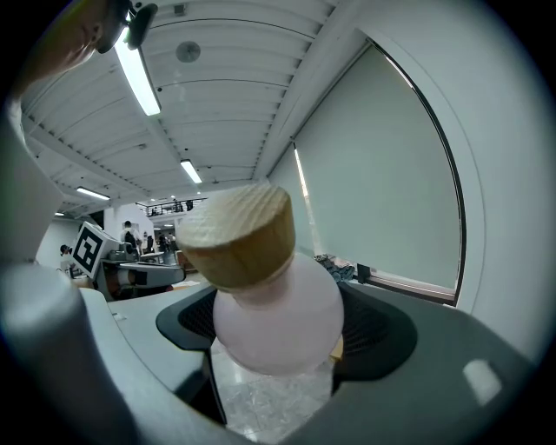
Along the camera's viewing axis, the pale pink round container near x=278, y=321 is 0.2 feet out.
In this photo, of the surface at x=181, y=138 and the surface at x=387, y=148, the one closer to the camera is the surface at x=387, y=148.
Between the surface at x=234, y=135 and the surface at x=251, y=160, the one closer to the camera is the surface at x=234, y=135.
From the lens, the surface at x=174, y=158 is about 6.8 feet away.
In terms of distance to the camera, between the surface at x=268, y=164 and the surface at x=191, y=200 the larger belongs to the surface at x=191, y=200.
